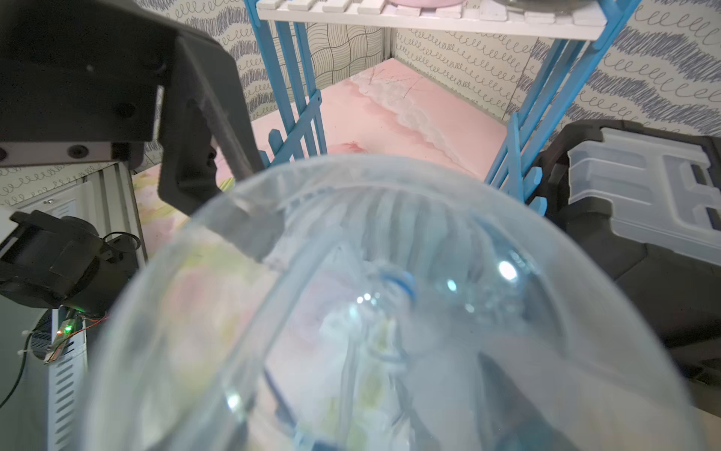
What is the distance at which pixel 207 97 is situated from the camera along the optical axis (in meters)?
0.088

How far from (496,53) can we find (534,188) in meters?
0.411

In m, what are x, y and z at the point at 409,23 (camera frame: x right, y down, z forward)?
(0.042, -0.145, 0.199)

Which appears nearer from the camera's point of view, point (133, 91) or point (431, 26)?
point (133, 91)

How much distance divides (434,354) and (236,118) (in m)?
0.168

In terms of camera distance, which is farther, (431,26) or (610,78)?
(610,78)

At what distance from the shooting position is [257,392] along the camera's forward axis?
0.072m

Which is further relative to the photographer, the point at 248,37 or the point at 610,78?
the point at 248,37

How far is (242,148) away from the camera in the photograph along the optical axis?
0.285ft

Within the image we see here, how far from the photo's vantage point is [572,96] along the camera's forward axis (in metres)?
0.211

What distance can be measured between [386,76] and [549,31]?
1.789 feet

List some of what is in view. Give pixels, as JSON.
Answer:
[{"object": "clear bottle", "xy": [389, 293]}]

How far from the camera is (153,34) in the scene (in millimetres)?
86

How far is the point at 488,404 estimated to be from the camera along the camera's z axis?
6.20 inches

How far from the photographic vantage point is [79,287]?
1.037ft

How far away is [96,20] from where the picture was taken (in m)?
0.075

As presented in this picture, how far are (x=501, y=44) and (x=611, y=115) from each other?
0.229 metres

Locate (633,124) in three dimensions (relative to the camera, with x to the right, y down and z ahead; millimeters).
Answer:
(278, -90, 253)
